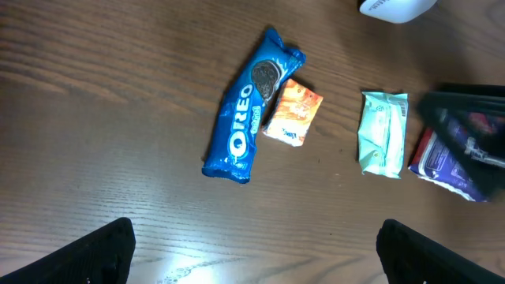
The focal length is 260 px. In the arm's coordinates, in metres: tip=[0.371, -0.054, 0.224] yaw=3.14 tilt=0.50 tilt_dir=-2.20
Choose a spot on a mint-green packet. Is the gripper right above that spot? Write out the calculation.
Mint-green packet: pixel (383, 127)
Going straight down, the gripper lands at: (195, 159)
Gap right in the image ≈ 0.255 m
Gap up in the image ≈ 0.042 m
Image right, in the arm's axes = (cos(yaw), sin(yaw)) = (cos(3.14), sin(3.14)) = (-1.000, 0.002)
Image up, in the arm's axes = (-sin(yaw), cos(yaw)) = (-0.002, -1.000)
Move = gap right * image right + gap up * image up = 0.255 * (-1.000, 0.002) + 0.042 * (-0.002, -1.000) = (-0.255, -0.041) m
Goal = tip + move = (0.371, -0.054) + (-0.255, -0.041) = (0.116, -0.095) m
Distance to move = sqrt((-0.255)^2 + (-0.041)^2) = 0.258 m
Lined up (within 0.02 m)? 0.258 >= 0.02, so no
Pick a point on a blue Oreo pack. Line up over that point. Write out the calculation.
Blue Oreo pack: pixel (276, 61)
Going straight down, the gripper lands at: (195, 159)
Gap right in the image ≈ 0.091 m
Gap up in the image ≈ 0.117 m
Image right, in the arm's axes = (cos(yaw), sin(yaw)) = (cos(3.14), sin(3.14)) = (-1.000, 0.002)
Image up, in the arm's axes = (-sin(yaw), cos(yaw)) = (-0.002, -1.000)
Move = gap right * image right + gap up * image up = 0.091 * (-1.000, 0.002) + 0.117 * (-0.002, -1.000) = (-0.091, -0.117) m
Goal = tip + move = (0.371, -0.054) + (-0.091, -0.117) = (0.280, -0.171) m
Distance to move = sqrt((-0.091)^2 + (-0.117)^2) = 0.148 m
Lined up before the move (within 0.02 m)? 0.148 >= 0.02, so no
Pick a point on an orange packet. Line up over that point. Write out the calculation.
Orange packet: pixel (298, 102)
Going straight down, the gripper lands at: (195, 159)
Gap right in the image ≈ 0.120 m
Gap up in the image ≈ 0.071 m
Image right, in the arm's axes = (cos(yaw), sin(yaw)) = (cos(3.14), sin(3.14)) = (-1.000, 0.002)
Image up, in the arm's axes = (-sin(yaw), cos(yaw)) = (-0.002, -1.000)
Move = gap right * image right + gap up * image up = 0.120 * (-1.000, 0.002) + 0.071 * (-0.002, -1.000) = (-0.120, -0.071) m
Goal = tip + move = (0.371, -0.054) + (-0.120, -0.071) = (0.251, -0.125) m
Distance to move = sqrt((-0.120)^2 + (-0.071)^2) = 0.139 m
Lined up before the move (within 0.02 m)? 0.139 >= 0.02, so no
